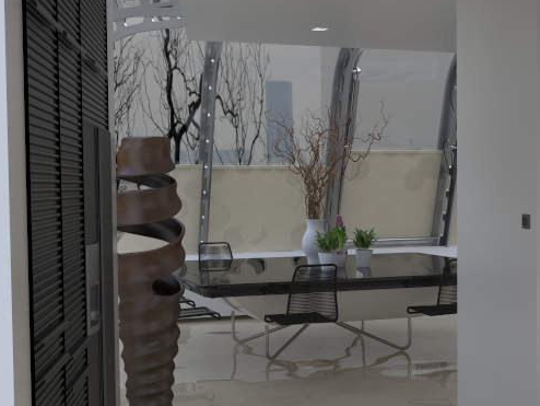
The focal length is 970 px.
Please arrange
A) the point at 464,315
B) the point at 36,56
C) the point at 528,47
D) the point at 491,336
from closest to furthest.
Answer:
the point at 36,56
the point at 528,47
the point at 491,336
the point at 464,315

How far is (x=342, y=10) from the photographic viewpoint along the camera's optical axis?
7781 mm

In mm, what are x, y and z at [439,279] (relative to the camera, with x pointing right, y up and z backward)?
(1426, -642, -8044)

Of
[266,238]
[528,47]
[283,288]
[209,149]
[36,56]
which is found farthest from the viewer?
[266,238]

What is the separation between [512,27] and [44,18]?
2.47 m

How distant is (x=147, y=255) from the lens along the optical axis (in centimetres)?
613

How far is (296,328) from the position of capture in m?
10.2

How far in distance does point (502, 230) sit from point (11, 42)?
297cm

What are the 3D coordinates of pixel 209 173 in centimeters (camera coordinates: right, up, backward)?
(-66, 32, -1079)

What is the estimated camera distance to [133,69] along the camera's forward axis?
10.5 m

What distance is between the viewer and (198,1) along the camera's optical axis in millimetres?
7436

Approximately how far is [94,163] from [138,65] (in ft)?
19.7

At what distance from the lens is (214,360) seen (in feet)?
27.6

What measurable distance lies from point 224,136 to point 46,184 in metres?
7.63

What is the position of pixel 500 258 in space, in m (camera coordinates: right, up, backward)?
(1.22, -0.30, -5.07)

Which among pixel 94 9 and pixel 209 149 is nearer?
pixel 94 9

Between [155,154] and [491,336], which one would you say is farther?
[155,154]

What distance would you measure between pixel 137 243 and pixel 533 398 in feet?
23.2

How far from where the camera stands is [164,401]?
628 centimetres

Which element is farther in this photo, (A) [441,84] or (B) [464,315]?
(A) [441,84]

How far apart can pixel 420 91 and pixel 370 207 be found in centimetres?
152

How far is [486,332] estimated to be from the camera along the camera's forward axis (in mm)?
5329

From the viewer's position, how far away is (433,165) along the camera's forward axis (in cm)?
1185
